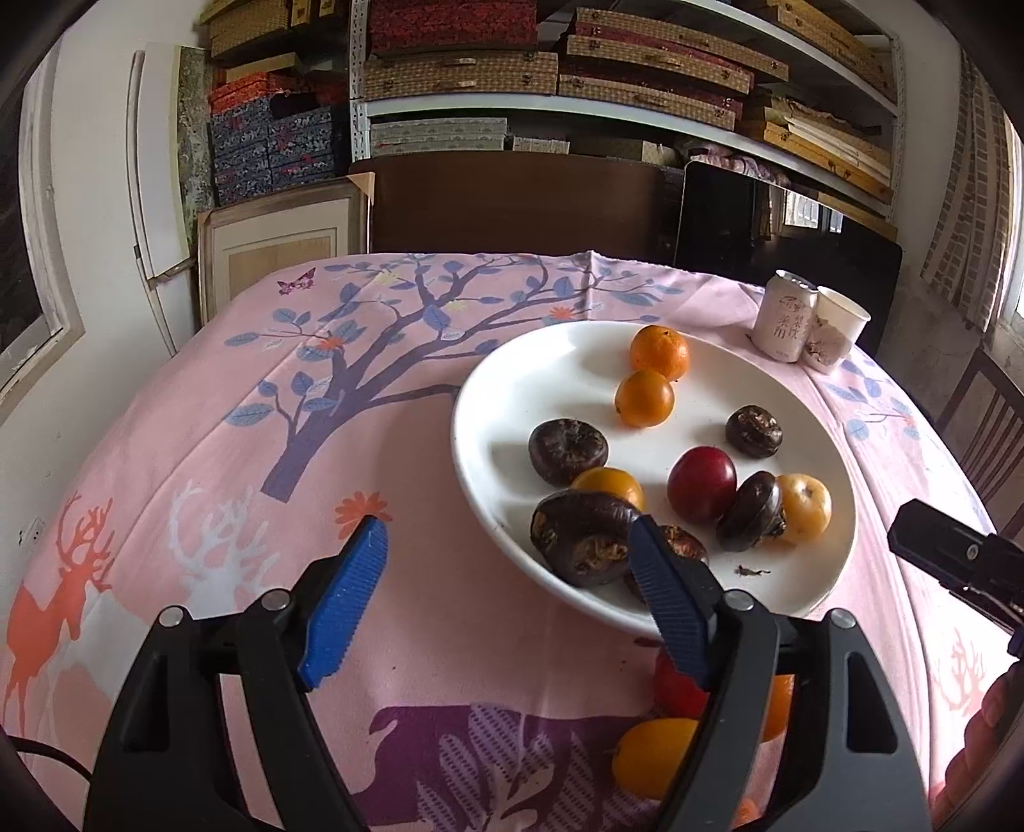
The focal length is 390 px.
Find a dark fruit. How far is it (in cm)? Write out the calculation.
Position in the image: (567, 448)
Edge pixels: (533, 467), (597, 429)
Size in the image = sqrt((597 - 533)^2 + (467 - 429)^2) = 74 px
Actual size ≈ 4.0 cm
Depth = focal length * actual size / size in the image = 390 * 4.0 / 74 = 21.1 cm
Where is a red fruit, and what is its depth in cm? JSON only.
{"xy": [702, 480], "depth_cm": 17.5}
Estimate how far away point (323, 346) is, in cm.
32.8
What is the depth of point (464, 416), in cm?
20.7
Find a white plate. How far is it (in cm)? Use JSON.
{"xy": [567, 368], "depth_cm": 28.6}
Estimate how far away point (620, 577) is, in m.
0.149
